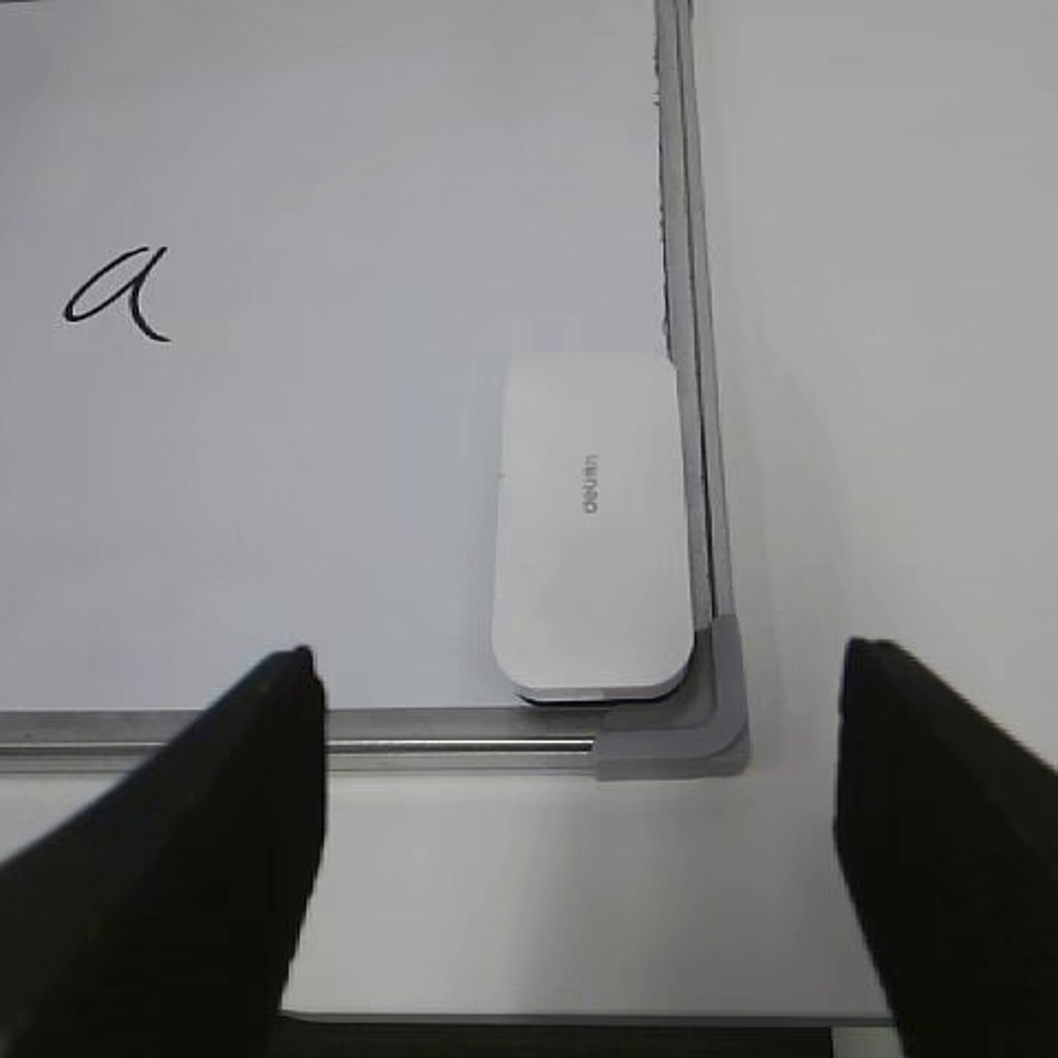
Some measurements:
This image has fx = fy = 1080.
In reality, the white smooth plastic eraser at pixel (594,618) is 6.0 cm wide.
